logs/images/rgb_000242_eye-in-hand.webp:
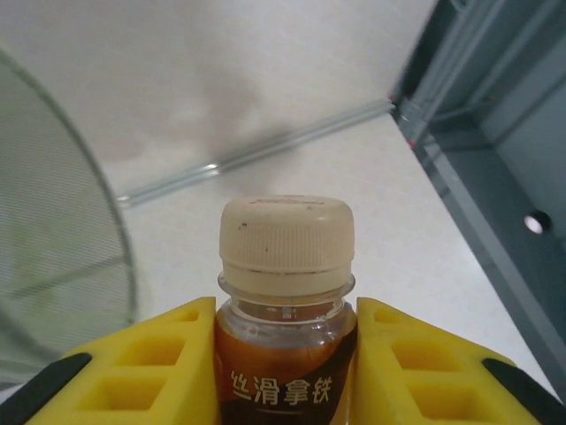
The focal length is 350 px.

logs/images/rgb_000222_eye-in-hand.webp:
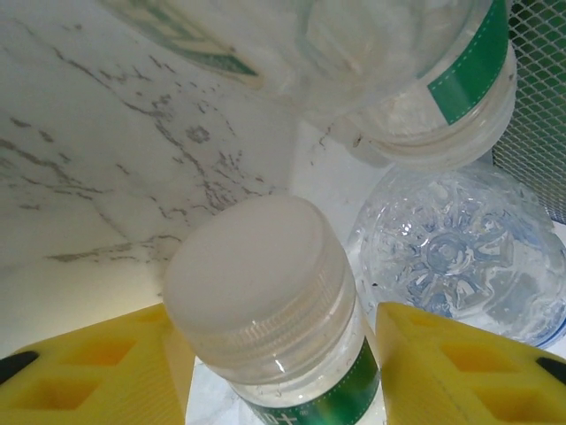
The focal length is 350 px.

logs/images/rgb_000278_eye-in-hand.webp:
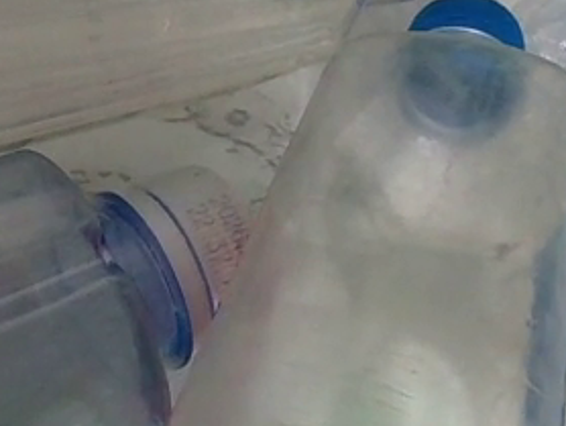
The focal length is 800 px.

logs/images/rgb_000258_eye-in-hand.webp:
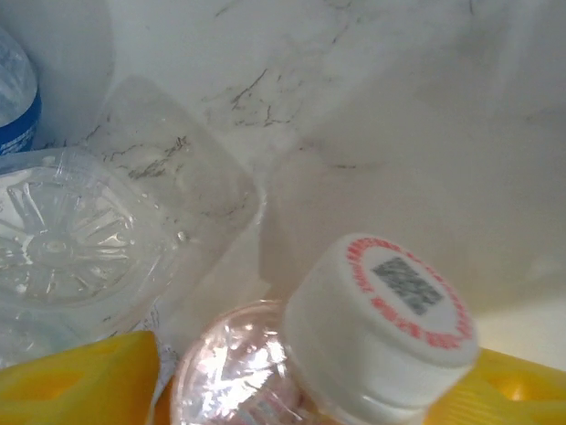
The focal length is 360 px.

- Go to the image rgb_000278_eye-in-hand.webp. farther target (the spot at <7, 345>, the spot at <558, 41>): the spot at <558, 41>
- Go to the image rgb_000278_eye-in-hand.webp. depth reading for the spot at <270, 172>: 7.4 inches
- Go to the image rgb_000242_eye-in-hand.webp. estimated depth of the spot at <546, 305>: 100.7 inches
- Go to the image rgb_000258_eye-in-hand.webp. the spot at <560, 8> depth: 2.4 inches
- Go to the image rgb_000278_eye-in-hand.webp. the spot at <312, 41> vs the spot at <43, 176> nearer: the spot at <43, 176>
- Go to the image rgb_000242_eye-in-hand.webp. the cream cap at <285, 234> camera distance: 2.9 inches
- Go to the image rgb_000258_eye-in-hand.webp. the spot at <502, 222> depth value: 3.0 inches
